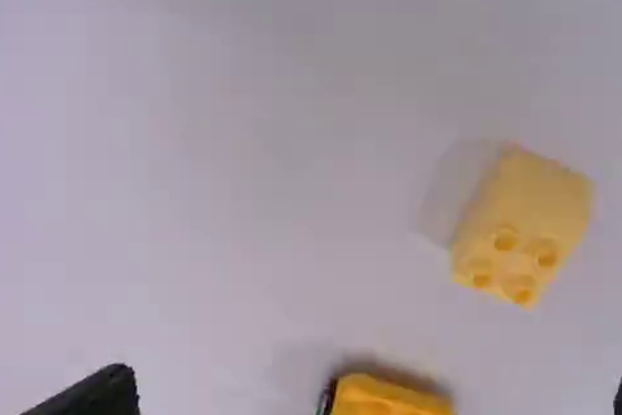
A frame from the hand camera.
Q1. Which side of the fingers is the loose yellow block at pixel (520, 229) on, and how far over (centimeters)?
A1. Maybe 4.6 cm to the right.

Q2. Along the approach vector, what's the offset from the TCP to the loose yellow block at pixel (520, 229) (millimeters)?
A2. 77 mm or so.

